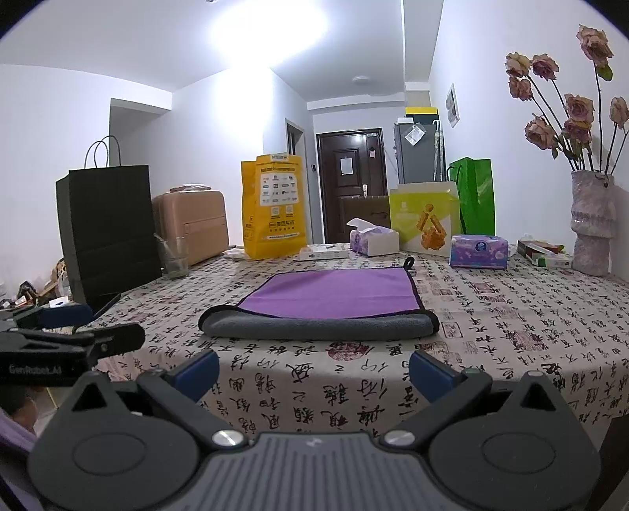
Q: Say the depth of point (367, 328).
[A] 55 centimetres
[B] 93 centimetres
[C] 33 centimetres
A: [C] 33 centimetres
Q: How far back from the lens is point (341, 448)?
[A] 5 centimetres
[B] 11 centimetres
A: [A] 5 centimetres
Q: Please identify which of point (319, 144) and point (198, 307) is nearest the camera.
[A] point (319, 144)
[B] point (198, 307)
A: [B] point (198, 307)
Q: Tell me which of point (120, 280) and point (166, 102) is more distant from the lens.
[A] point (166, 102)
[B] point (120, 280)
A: [A] point (166, 102)
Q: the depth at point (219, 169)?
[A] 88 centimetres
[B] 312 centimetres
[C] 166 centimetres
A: [B] 312 centimetres
